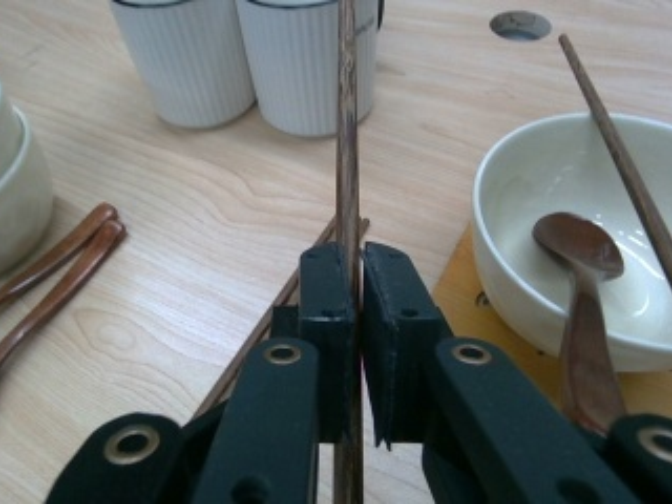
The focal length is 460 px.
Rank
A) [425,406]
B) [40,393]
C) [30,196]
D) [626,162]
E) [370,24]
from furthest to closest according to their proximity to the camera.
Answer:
[370,24] > [30,196] > [40,393] > [626,162] > [425,406]

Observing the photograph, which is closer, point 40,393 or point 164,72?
point 40,393

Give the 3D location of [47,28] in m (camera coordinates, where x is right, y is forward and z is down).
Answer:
(-0.292, 0.443, -0.227)

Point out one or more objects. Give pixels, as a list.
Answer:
- single chopstick [349,135]

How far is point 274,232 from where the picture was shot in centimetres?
27.6

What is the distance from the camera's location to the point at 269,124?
33.5 centimetres

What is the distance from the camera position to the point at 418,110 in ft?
1.102

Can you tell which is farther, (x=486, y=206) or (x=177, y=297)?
(x=177, y=297)

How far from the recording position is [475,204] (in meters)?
0.190

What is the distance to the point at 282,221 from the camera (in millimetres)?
280

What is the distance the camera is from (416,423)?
80 millimetres

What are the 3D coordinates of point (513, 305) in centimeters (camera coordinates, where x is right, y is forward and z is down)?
(7.1, 18.6, 2.1)

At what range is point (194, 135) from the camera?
1.090ft

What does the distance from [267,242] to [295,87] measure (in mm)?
100

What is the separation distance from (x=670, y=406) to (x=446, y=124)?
20.9 centimetres

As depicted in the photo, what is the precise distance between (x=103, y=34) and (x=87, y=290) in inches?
11.78

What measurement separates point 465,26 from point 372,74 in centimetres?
14.6

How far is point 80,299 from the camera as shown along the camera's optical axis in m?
0.254
